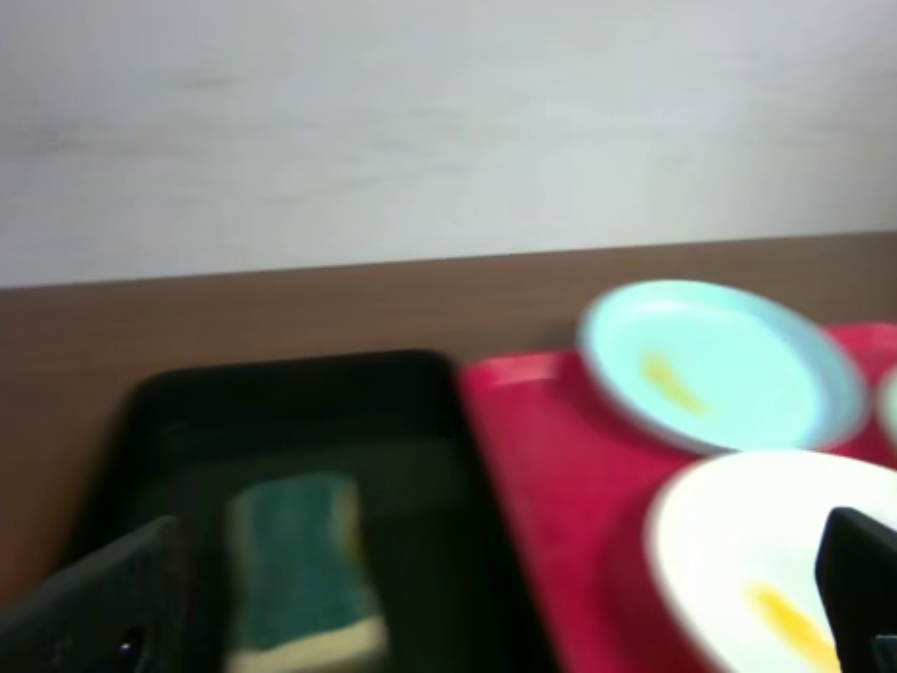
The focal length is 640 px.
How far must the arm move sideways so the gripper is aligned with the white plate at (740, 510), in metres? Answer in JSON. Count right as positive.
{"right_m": 0.125}
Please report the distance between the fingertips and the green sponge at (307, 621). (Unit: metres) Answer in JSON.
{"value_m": 0.191}
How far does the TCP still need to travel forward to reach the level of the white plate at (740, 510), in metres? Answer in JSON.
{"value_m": 0.191}
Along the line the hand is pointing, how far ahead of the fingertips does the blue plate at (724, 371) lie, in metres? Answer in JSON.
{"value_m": 0.330}
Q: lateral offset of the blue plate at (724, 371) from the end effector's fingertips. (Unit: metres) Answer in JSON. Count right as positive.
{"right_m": 0.157}
